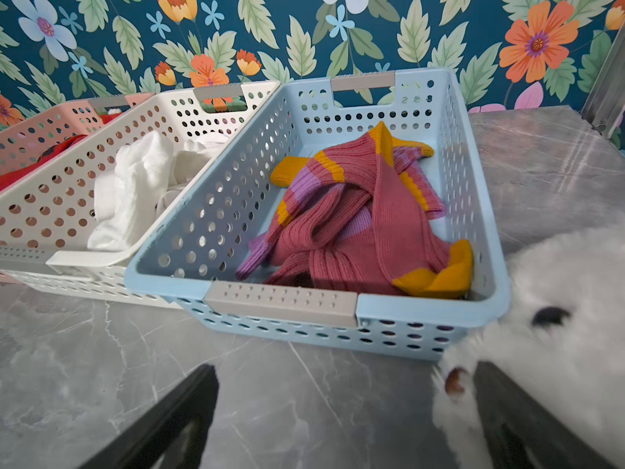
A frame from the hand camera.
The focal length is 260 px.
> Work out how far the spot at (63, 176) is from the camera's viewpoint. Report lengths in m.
0.320m.
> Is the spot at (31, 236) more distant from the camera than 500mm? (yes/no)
No.
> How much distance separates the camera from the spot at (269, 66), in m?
0.410m.
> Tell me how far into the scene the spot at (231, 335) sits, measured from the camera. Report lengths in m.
0.222m.
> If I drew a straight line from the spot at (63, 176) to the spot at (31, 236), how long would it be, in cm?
6.6cm.
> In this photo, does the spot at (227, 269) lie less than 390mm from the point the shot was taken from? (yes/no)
Yes.
